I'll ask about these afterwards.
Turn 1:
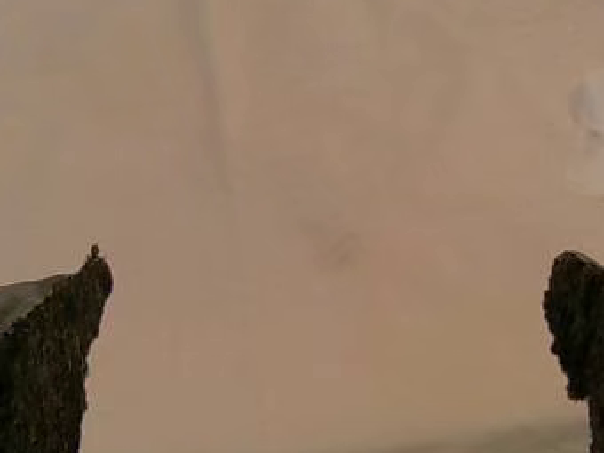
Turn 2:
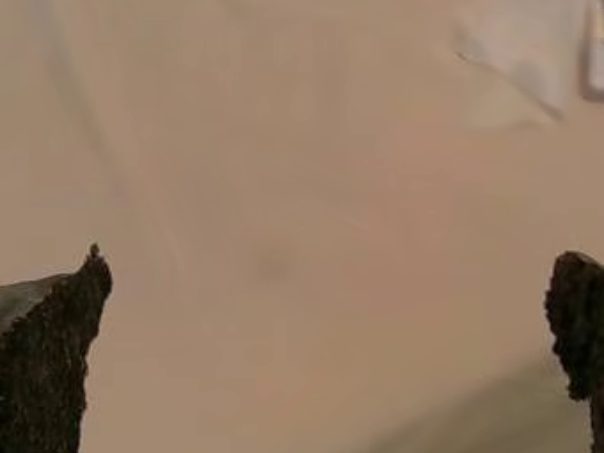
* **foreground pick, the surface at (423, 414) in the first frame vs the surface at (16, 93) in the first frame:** the surface at (423, 414) in the first frame
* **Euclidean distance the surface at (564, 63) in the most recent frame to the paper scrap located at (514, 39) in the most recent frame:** 35 mm
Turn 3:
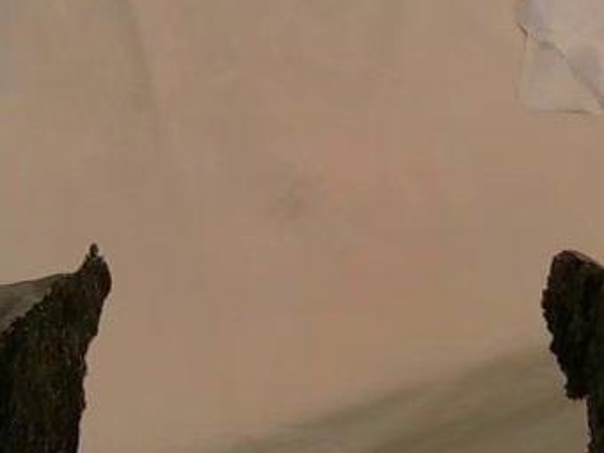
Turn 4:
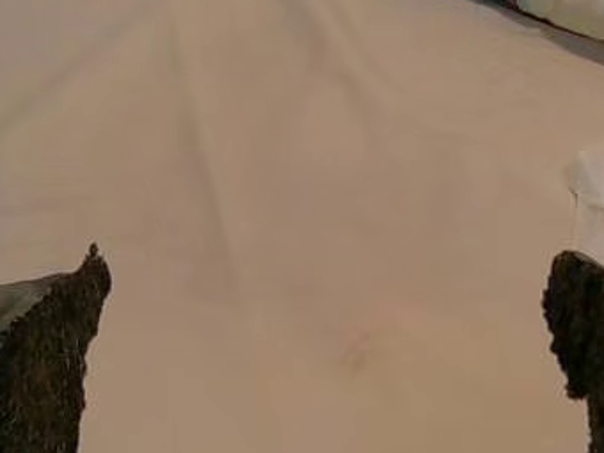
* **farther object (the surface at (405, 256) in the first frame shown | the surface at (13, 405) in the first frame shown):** the surface at (405, 256) in the first frame shown
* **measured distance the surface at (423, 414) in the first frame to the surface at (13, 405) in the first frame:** 349 mm
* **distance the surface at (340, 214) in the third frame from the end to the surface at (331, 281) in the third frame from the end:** 44 mm
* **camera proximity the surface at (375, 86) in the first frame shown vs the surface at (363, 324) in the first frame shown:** the surface at (363, 324) in the first frame shown
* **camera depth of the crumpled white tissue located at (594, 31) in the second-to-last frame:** 464 mm
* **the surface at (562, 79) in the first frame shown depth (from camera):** 511 mm
